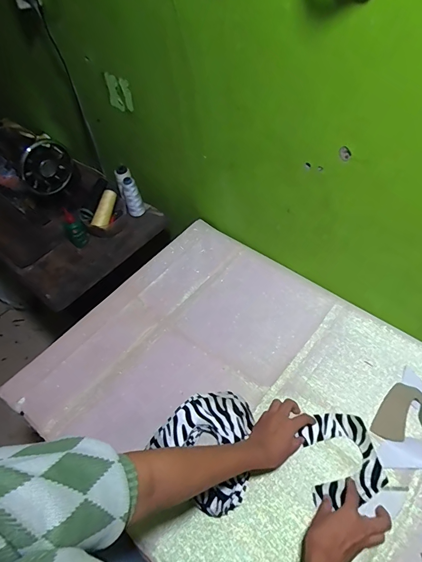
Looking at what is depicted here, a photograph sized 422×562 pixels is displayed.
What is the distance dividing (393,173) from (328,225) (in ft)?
0.585

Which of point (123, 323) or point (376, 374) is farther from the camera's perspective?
point (123, 323)

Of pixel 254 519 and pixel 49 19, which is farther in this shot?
pixel 49 19

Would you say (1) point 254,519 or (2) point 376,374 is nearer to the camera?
(1) point 254,519

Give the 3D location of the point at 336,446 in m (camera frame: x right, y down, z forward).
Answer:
(0.215, 0.285, 0.638)

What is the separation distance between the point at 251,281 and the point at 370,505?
1.589 ft

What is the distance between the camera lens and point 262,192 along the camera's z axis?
81.0 centimetres

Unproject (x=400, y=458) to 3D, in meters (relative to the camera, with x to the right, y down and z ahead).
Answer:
(0.314, 0.294, 0.615)

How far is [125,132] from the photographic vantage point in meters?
1.103

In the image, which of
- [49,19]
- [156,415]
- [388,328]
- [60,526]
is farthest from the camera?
[49,19]

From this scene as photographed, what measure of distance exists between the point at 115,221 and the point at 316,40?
662 millimetres

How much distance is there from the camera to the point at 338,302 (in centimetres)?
82.6

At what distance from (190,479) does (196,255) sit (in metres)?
0.593

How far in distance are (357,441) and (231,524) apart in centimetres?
25.1

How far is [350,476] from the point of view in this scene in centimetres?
60.7

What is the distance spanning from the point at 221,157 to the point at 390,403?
1.998 ft

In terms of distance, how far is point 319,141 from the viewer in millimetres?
608

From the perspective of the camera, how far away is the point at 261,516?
0.593m

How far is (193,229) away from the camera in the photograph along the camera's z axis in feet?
3.285

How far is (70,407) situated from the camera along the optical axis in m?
0.728

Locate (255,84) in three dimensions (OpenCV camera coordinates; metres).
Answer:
(0.078, -0.343, 0.649)

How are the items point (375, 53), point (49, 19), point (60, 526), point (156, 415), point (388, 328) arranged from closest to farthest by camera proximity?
1. point (60, 526)
2. point (375, 53)
3. point (156, 415)
4. point (388, 328)
5. point (49, 19)

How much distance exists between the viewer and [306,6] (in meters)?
0.489
